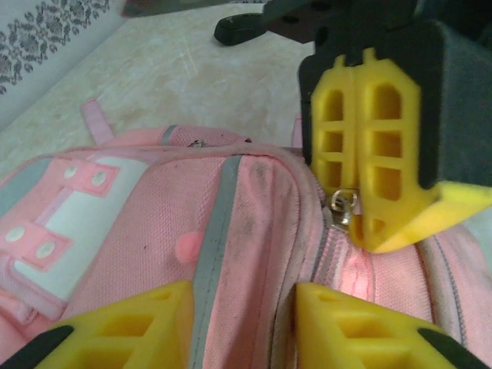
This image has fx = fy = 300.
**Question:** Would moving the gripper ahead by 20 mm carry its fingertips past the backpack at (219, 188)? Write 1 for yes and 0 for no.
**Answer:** 0

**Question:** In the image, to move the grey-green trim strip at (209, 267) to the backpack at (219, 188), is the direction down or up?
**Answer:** up

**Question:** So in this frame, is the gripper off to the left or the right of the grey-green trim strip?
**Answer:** right

